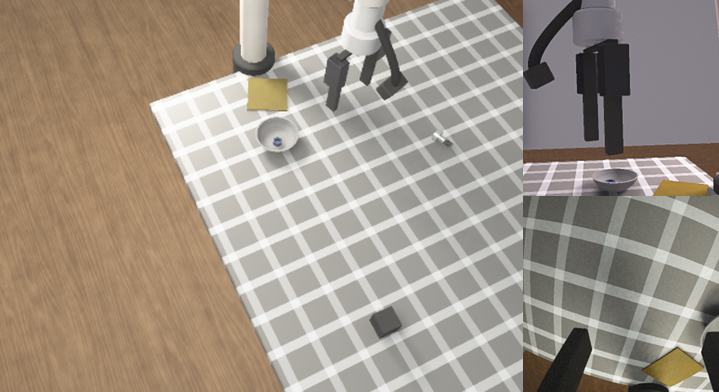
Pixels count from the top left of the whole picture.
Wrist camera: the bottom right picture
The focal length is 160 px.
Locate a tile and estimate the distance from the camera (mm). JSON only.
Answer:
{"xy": [673, 368], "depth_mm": 244}

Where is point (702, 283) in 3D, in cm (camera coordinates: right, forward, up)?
(10.0, 17.8, 1.4)

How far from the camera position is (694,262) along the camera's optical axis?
6.69 inches

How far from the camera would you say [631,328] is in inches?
8.81

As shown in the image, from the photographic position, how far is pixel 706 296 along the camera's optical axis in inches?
7.27

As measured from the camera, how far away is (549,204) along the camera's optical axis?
168 mm

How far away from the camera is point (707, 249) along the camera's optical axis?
160 mm

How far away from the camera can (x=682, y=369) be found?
243 mm

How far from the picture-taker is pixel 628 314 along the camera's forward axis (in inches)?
8.42

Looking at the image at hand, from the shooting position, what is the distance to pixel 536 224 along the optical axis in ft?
0.594
